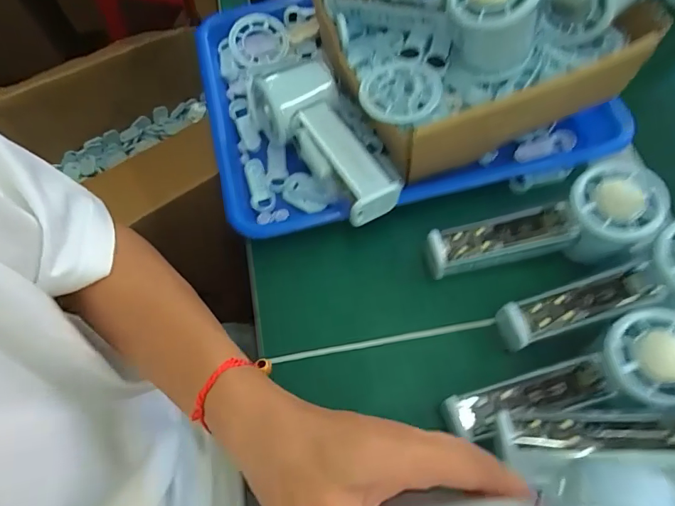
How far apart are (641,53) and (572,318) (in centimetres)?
18.8

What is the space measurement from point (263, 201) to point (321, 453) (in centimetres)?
23.5

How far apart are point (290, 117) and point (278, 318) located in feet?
0.559

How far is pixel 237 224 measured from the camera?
1.141ft

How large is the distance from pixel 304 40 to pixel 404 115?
184mm

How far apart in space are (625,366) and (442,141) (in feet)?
0.615

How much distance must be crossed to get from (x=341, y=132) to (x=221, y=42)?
0.615ft

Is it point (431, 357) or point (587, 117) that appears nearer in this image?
point (431, 357)

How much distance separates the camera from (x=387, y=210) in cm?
33.9

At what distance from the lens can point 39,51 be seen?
1348mm

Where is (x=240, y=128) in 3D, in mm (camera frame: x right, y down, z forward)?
(-91, -115, 407)

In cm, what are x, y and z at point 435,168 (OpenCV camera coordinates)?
(8.1, -7.1, 37.8)

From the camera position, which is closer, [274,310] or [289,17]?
[274,310]

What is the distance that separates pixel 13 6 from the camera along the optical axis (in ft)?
3.989

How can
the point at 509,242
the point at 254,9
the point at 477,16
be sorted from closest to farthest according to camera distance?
1. the point at 477,16
2. the point at 509,242
3. the point at 254,9

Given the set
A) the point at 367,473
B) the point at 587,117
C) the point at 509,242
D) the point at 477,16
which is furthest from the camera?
the point at 587,117

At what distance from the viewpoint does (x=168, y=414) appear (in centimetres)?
31.5

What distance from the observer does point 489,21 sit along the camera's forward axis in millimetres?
289

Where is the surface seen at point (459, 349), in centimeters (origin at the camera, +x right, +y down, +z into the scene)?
(9.1, 7.3, 34.1)

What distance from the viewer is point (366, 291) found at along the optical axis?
389 millimetres

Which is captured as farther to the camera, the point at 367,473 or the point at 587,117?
the point at 587,117

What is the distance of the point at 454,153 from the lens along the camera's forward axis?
14.41 inches

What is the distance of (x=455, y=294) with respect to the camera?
0.378 m
